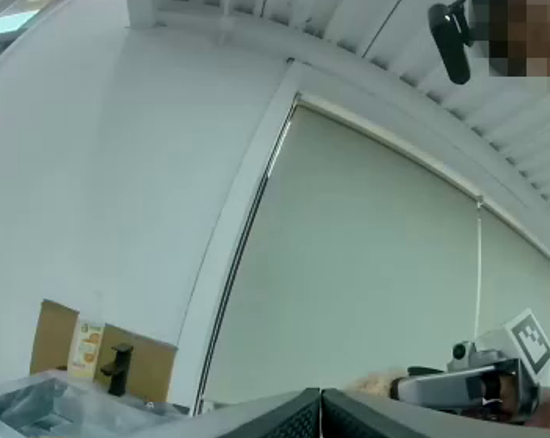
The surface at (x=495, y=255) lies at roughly 1.69 metres from the camera.
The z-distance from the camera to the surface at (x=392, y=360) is 1.08 metres.
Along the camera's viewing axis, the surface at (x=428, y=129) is 1.72 metres out.
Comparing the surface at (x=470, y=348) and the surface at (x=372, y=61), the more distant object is the surface at (x=372, y=61).
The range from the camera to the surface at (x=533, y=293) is 1.66 metres.
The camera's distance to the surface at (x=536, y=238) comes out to 1.90 metres.
